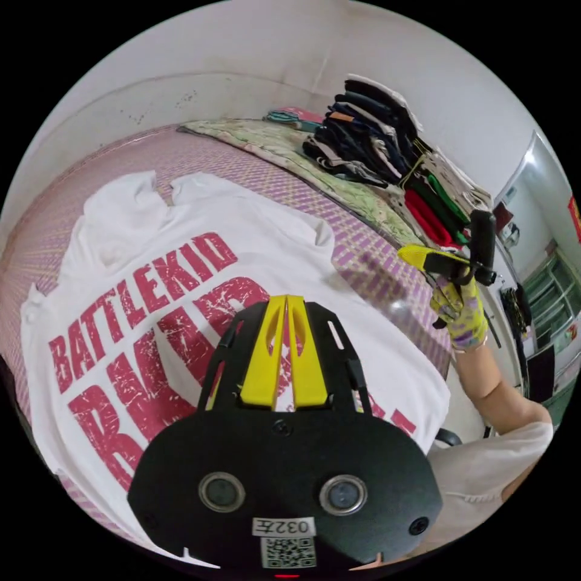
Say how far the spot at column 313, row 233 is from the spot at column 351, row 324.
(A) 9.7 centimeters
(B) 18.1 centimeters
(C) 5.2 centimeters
(B) 18.1 centimeters
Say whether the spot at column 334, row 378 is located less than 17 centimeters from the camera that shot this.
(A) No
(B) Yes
(B) Yes
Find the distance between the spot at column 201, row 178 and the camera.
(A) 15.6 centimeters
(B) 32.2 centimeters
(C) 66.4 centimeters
(B) 32.2 centimeters
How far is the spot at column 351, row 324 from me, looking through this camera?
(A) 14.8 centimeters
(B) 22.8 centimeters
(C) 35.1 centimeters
(B) 22.8 centimeters
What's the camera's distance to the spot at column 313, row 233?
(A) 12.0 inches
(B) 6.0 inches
(A) 12.0 inches
